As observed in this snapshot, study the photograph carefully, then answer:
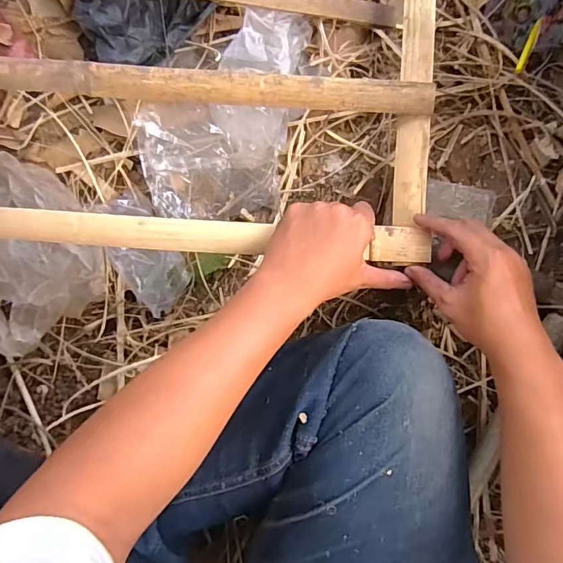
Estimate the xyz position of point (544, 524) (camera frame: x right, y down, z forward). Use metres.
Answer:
(0.179, 0.163, 0.315)

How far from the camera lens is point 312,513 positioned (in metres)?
0.379

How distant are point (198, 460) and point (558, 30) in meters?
0.540

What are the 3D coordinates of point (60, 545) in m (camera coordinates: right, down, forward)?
(-0.113, 0.135, 0.257)

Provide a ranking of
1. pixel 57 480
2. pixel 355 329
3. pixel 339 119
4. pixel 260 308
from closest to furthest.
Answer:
pixel 57 480 → pixel 260 308 → pixel 355 329 → pixel 339 119

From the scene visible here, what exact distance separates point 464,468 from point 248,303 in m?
0.234

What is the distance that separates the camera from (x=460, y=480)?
0.388 meters

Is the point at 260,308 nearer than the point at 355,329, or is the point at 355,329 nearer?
the point at 260,308

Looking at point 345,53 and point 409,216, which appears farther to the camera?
point 345,53

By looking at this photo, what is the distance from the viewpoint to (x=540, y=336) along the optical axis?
35.8cm

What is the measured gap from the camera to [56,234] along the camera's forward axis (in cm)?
45.2

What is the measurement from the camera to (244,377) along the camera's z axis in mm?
352

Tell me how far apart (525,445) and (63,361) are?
0.478 meters

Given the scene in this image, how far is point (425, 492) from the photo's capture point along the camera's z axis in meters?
0.367

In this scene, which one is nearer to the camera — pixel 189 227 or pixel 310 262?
pixel 310 262

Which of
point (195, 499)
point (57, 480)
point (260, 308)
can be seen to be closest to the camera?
point (57, 480)

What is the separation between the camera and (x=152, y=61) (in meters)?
0.503

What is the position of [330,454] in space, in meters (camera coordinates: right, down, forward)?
(0.041, 0.136, 0.376)

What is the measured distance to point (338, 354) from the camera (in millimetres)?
396

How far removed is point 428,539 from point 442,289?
19.6cm

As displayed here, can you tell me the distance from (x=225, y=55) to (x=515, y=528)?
1.631 feet

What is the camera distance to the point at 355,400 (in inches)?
14.86

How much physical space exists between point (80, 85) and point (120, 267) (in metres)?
0.193
